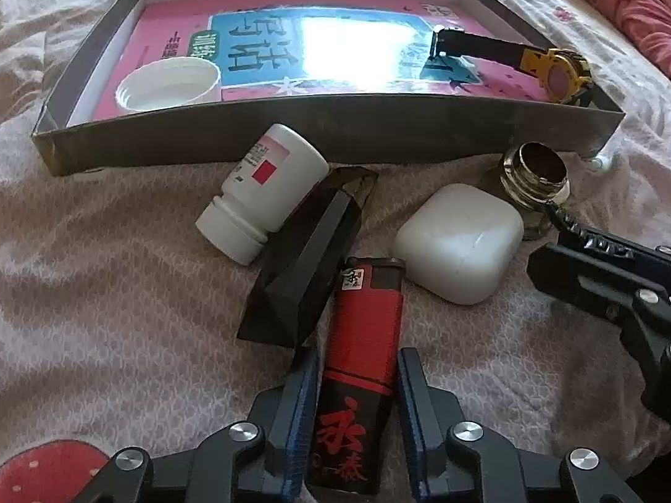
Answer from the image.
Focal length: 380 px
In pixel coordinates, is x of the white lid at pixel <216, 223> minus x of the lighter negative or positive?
Negative
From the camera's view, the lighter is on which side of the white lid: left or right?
Right
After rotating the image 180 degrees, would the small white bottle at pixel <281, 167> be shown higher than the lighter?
No
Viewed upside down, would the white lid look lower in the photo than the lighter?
Yes
